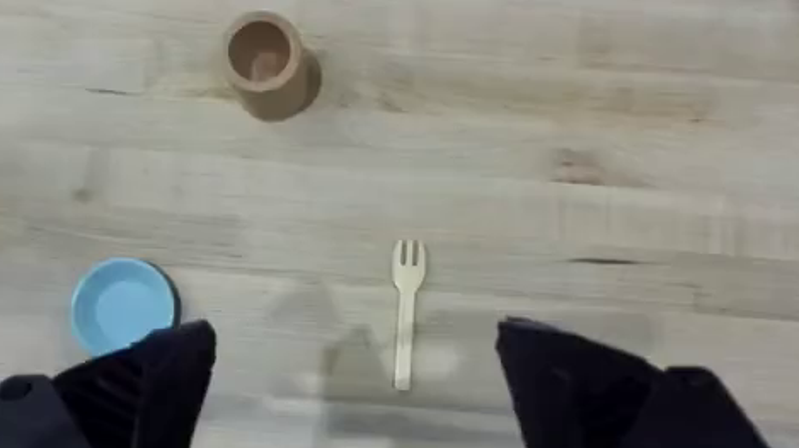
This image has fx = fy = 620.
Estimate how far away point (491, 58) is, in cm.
48.6
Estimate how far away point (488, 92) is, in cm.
48.4
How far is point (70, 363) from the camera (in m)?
0.476
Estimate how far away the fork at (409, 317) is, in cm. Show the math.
Actual size ≈ 11.2 cm
Endpoints: (409, 241), (409, 389)
Size in pixels = 389 − 241 = 148 px
Distance = focal length × actual size ÷ size in pixels = 620 × 11.2 ÷ 148 = 46.9 cm
